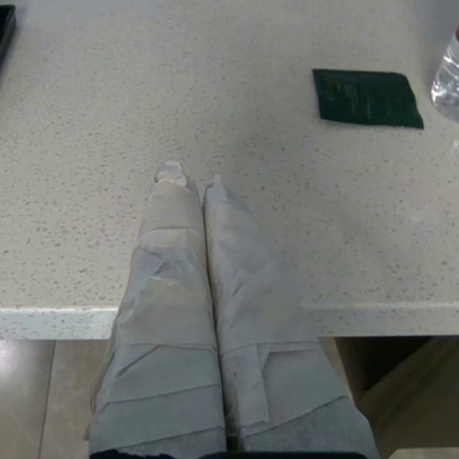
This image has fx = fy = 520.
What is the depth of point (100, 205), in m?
0.392
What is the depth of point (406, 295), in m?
0.334
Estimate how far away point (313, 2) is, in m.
0.559
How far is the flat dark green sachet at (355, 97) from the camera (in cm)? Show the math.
Actual span ≈ 8.4 cm
Edge pixels: (317, 95), (416, 101)
Span in the image = √((416 − 317)² + (101 − 95)²) = 99 px
Depth = focal length × actual span ÷ span in the image = 520 × 8.4 ÷ 99 = 44.1 cm
